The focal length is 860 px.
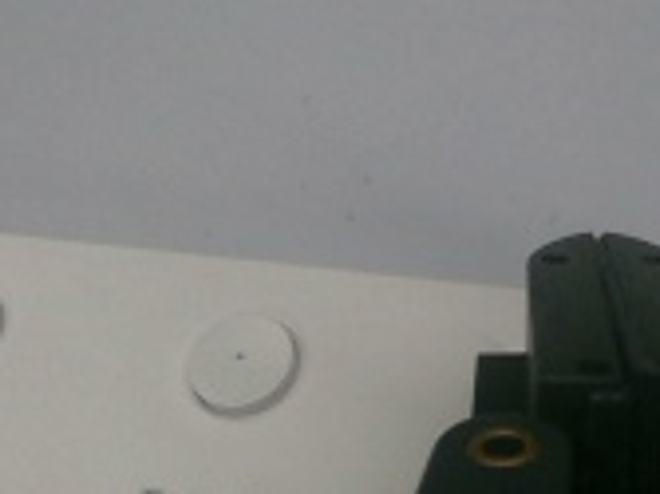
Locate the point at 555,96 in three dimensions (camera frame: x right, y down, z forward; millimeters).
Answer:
(49, -33, 181)

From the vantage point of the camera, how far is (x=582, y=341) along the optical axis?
0.07m

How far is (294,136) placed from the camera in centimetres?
18.4

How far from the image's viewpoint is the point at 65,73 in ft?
0.66

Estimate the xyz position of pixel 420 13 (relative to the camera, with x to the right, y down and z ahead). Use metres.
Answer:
(0.022, -0.054, 0.200)

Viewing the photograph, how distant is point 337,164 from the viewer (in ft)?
0.59

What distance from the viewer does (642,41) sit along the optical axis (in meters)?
0.19

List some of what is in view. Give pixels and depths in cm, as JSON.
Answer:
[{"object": "power strip", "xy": [29, 452], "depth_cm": 11.8}, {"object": "round button", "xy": [243, 369], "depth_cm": 11.9}]

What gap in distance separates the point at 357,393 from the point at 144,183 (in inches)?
3.27

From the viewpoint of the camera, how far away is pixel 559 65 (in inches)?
7.34

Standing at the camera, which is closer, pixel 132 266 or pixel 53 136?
pixel 132 266

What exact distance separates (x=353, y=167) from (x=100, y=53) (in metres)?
0.07

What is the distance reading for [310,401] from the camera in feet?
0.38

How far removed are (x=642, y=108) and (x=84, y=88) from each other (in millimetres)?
120

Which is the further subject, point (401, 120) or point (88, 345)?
point (401, 120)

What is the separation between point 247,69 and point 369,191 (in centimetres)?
4.4

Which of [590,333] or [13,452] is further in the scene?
[13,452]

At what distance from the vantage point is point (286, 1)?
20.7cm
